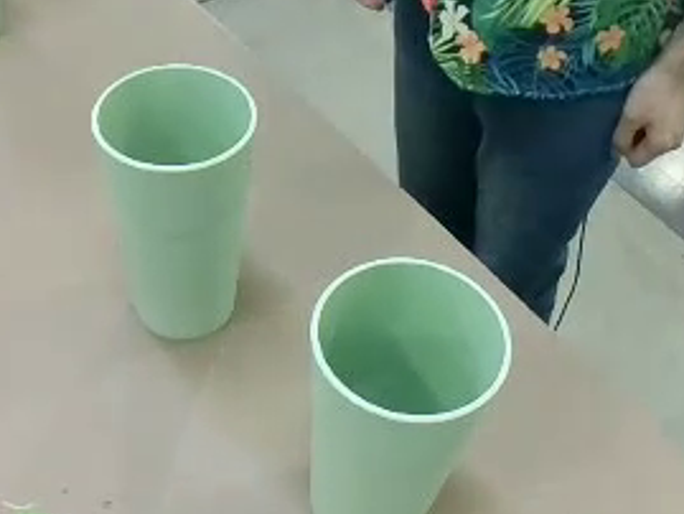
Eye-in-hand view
- Quick one: depth of pixel (540, 166)? I need it in inches. Leave out the unit.
= 38.9
- At what distance from the camera does pixel (354, 26) appear? I need it in inches. Leave out the unit.
= 95.1
- What margin of depth does pixel (329, 82) have over pixel (540, 209)? I need it in inches. Leave out the unit.
= 47.5
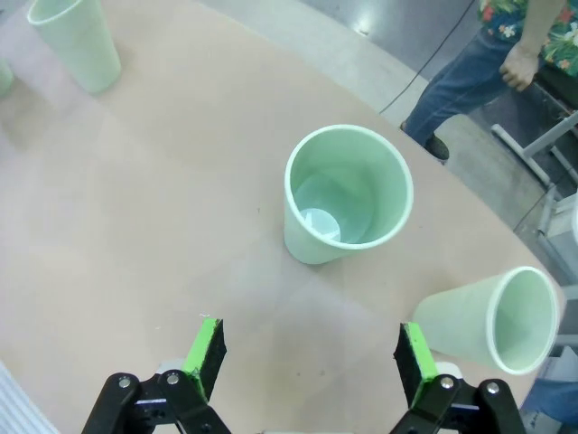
- Quick one: depth of pixel (477, 80)? I need it in inches. Leave out the unit.
= 30.7
- At what distance from the camera does pixel (37, 288) appear? I need it in inches. Leave out the unit.
= 12.5
- What margin of depth does pixel (52, 355) have over pixel (320, 136)? I need it in inches. Leave out the unit.
= 3.4
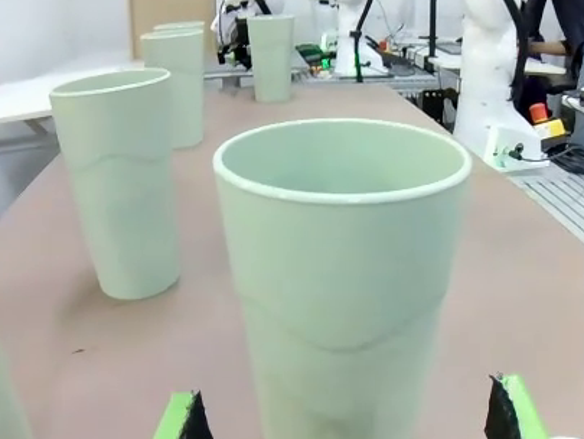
- Quick one: depth of pixel (316, 418)? I need it in inches. Leave out the unit.
= 7.2
- At what distance from the camera does pixel (354, 130) appear? I need it in inches. Leave out the unit.
= 8.4
- What margin of depth does pixel (430, 85) have over pixel (342, 301)? I need it in inches. Leave out the unit.
= 80.0
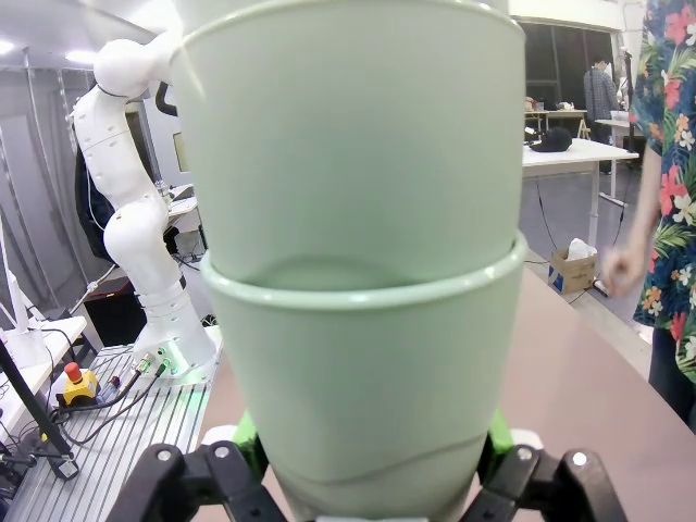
- Quick one: depth of pixel (87, 52)? I need it in inches. Leave out the unit.
= 123.4
- At what distance from the camera does pixel (183, 432) appear? I need it in inches. Leave out the unit.
= 26.6
- What margin of depth does pixel (30, 343) have over pixel (337, 314)? I need it in inches. Leave out the unit.
= 26.2
